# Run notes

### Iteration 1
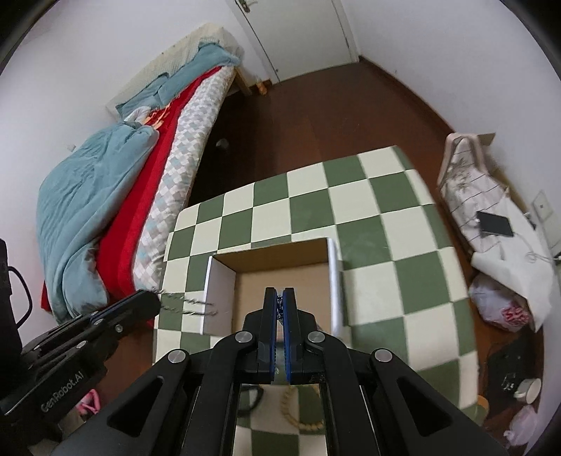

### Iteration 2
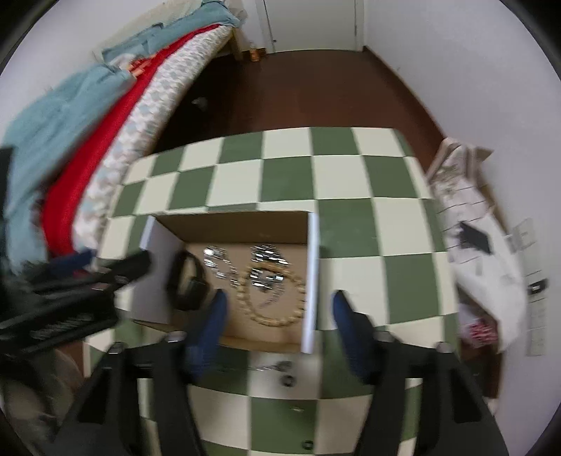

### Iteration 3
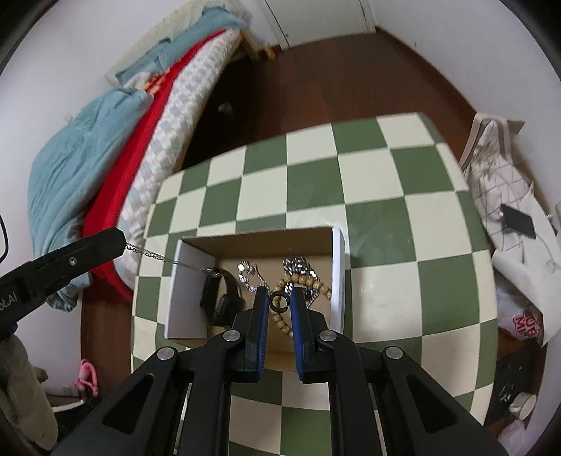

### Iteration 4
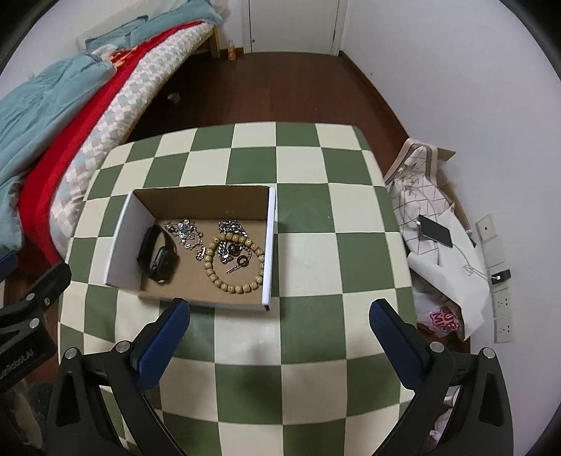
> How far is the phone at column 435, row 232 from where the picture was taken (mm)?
The camera is 555 millimetres from the phone at column 435, row 232.
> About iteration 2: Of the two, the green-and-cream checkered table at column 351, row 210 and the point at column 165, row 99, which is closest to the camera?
Going with the green-and-cream checkered table at column 351, row 210.
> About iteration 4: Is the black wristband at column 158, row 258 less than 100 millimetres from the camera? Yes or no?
no
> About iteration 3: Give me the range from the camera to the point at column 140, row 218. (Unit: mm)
Around 444 millimetres.
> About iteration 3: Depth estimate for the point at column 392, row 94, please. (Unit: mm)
Around 846 millimetres.
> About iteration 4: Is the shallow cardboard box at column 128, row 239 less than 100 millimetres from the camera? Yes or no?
no
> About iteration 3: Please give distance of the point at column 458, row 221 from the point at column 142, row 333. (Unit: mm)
About 518 millimetres.
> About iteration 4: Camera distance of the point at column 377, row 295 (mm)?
About 249 millimetres from the camera.
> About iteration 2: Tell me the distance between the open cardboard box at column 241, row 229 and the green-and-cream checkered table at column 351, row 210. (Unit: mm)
Best guess: 139 millimetres.
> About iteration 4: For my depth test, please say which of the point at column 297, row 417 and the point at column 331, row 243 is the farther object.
I'd go with the point at column 331, row 243.
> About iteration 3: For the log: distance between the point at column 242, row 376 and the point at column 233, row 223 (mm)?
It comes to 260 millimetres.
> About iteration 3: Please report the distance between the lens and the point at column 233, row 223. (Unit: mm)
That's 311 millimetres.
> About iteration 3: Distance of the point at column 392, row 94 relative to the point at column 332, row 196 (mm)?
approx 1068 millimetres
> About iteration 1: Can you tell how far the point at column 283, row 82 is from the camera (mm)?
That's 1787 millimetres.
